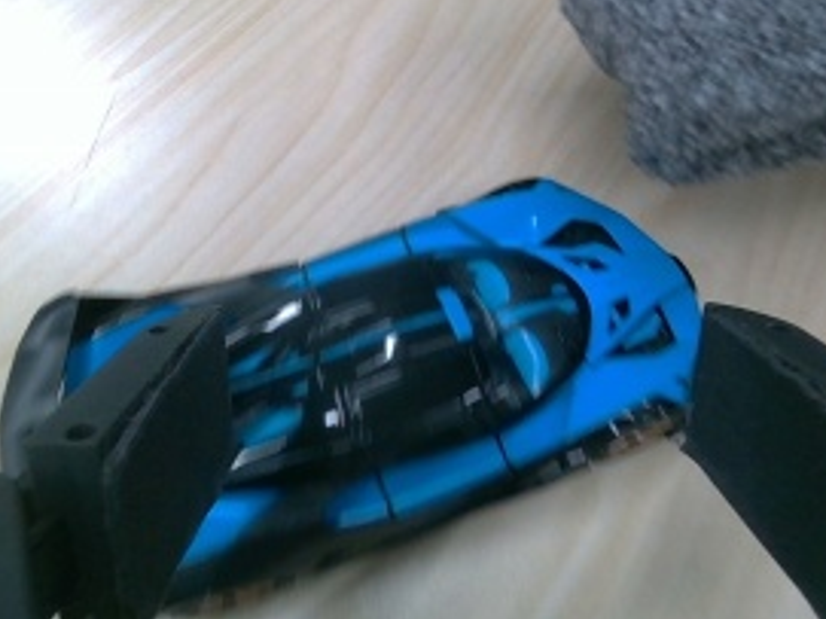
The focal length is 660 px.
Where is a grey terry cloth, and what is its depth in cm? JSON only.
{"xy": [793, 50], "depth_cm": 13.8}
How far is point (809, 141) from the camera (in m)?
0.144
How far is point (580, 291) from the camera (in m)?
0.143
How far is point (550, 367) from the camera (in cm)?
13.3
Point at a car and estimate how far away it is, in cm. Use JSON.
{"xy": [461, 355], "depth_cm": 13.0}
